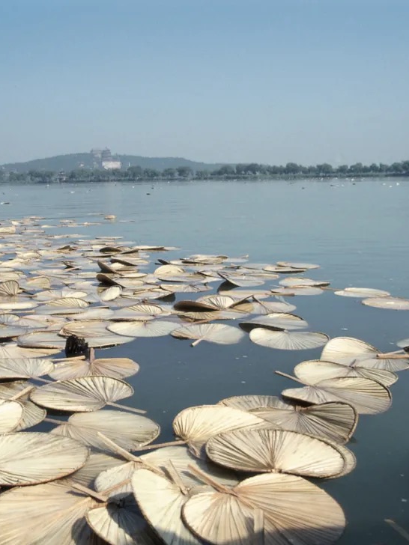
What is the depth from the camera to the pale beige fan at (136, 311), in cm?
334.6
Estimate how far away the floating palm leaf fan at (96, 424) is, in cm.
179.2
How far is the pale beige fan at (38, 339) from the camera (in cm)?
277.3
